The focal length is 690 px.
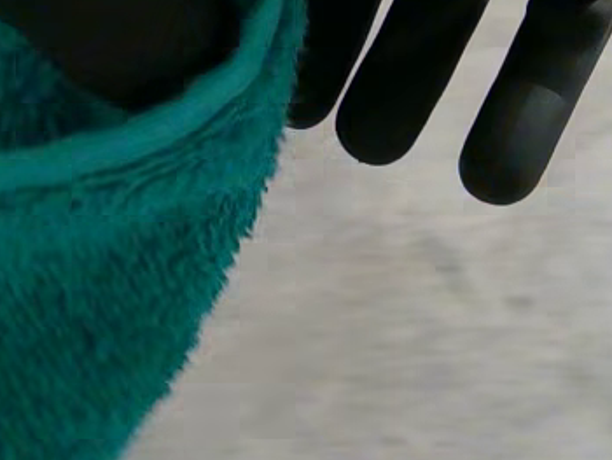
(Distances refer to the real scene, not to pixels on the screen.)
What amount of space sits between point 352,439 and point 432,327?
0.110 metres

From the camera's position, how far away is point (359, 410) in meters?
0.562

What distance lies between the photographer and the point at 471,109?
0.606 m

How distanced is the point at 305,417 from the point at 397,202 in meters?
0.192

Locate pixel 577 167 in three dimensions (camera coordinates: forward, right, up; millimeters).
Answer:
(599, 235, 55)

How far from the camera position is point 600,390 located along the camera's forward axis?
56.7 centimetres

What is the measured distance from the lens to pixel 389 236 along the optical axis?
58.6 centimetres

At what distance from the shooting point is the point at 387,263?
0.582 m

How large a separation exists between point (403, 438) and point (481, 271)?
14.9cm

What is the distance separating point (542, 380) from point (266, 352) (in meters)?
0.224

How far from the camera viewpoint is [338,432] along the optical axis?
558 mm

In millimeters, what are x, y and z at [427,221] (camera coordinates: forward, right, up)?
(589, 103, 8)

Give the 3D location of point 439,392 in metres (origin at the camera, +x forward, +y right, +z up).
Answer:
(0.565, 0.107, -0.130)

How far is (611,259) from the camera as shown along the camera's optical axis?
586 millimetres

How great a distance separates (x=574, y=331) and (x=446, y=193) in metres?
0.153

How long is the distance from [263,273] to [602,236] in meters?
0.288

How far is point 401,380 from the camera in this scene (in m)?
0.566

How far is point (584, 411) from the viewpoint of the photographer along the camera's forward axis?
1.850ft
